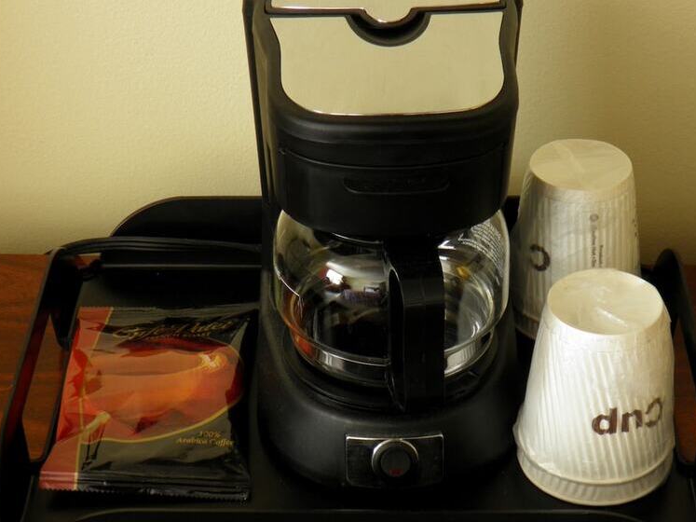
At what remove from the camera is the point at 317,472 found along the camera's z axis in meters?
0.66

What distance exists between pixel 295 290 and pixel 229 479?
150 millimetres

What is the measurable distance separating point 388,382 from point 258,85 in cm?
25

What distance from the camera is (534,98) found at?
88cm

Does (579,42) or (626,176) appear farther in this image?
(579,42)

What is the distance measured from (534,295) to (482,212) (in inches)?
7.8

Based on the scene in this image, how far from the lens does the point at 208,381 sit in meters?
0.74

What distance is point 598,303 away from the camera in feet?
2.07

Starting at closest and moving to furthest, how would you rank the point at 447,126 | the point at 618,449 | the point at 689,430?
the point at 447,126
the point at 618,449
the point at 689,430

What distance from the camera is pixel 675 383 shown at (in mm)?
792

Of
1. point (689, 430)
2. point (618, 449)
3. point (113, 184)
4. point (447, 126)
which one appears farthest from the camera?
point (113, 184)

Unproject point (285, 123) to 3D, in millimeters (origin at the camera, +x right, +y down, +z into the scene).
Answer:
(-36, -79, 546)

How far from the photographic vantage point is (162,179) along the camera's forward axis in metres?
0.94

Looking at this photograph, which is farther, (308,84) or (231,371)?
(231,371)

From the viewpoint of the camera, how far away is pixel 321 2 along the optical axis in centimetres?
61

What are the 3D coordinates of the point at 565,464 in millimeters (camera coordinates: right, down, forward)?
(146, 137, 641)

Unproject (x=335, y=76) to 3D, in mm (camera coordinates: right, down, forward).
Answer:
(-7, -108, 559)

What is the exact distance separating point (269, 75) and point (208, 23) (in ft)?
0.99

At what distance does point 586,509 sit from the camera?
65cm

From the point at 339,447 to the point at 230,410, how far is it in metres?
0.12

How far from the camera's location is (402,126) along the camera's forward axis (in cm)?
53

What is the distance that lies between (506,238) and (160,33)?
365mm

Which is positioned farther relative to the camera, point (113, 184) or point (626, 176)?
point (113, 184)
